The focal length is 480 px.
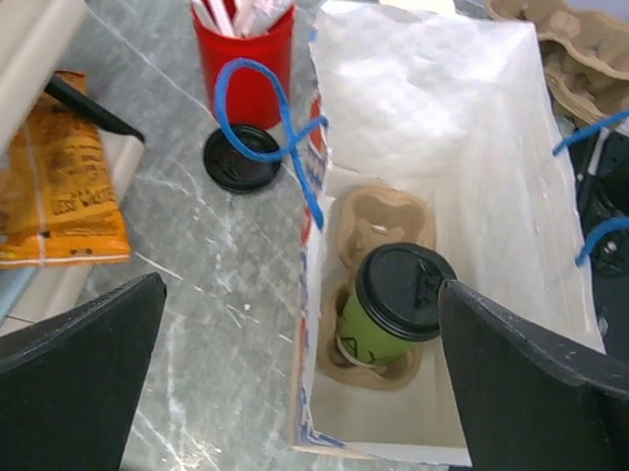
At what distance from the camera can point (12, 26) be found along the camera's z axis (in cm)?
35.5

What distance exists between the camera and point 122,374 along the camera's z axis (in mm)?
120

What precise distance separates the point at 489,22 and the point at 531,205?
132 millimetres

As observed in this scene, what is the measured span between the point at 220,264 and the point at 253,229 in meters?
0.06

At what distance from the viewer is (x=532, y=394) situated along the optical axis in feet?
0.28

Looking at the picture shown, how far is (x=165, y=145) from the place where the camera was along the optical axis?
59.2 cm

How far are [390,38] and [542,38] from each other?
329 mm

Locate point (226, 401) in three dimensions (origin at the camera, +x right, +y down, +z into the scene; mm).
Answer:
(-87, 165, 477)

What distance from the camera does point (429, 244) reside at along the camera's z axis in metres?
0.52

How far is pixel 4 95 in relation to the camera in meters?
0.33

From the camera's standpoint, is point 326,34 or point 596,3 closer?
point 326,34

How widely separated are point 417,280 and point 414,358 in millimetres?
107

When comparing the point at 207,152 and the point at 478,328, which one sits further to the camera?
the point at 207,152

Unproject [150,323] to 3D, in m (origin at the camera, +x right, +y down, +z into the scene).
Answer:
(-0.048, 0.026, 0.140)

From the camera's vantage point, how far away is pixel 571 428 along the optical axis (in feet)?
0.23

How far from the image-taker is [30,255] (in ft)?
1.46

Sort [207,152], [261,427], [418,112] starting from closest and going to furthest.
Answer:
[418,112]
[261,427]
[207,152]

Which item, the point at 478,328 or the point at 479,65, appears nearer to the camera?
the point at 478,328

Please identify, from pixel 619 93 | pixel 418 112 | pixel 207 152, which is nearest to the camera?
pixel 418 112

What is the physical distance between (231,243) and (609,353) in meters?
0.44

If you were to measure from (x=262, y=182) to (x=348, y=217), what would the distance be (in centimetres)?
11.2

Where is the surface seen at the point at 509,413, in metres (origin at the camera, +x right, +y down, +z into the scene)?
(0.038, 0.035, 0.094)

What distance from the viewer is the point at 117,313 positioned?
0.12m
